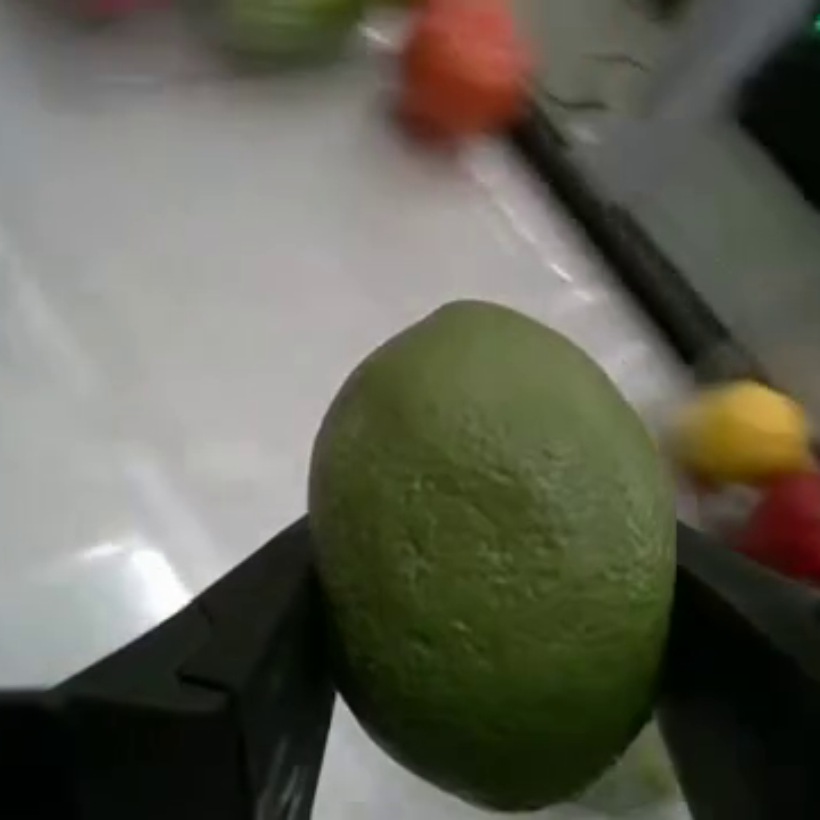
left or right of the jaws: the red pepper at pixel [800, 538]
Going by the photo, right.
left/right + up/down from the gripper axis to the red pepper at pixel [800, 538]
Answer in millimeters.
The gripper should go 164mm right and 112mm down.
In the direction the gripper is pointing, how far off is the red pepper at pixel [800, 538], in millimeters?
About 193mm, forward only.
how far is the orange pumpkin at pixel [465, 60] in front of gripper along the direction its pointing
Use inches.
Estimated 13.6in.
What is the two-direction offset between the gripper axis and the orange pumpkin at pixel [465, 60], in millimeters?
You'd move 19mm right and 96mm up.
